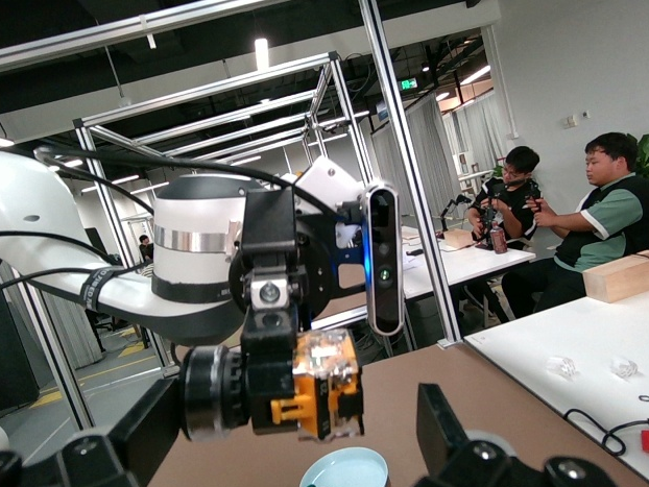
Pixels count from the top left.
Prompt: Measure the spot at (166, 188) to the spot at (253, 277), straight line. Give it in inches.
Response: The distance separating the spot at (166, 188) and the spot at (253, 277) is roughly 7.9 inches.

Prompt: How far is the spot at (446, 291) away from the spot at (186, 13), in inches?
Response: The straight-line distance between the spot at (446, 291) and the spot at (186, 13) is 44.5 inches.

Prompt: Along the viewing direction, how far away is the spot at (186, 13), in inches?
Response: The spot at (186, 13) is at a depth of 44.6 inches.

